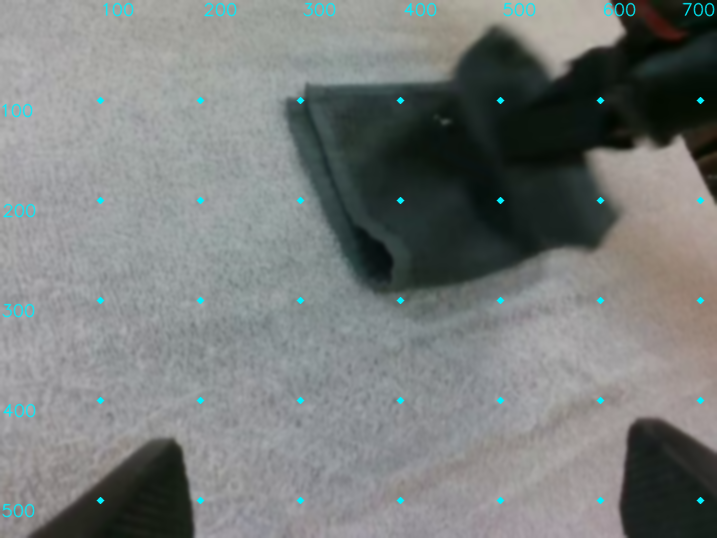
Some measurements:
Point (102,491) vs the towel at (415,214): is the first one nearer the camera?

Yes

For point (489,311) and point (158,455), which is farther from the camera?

Point (489,311)

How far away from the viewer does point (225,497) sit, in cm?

About 28.2 cm

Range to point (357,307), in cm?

About 35.1 cm

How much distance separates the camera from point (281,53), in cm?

About 39.2 cm

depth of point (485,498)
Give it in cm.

About 34.6 cm

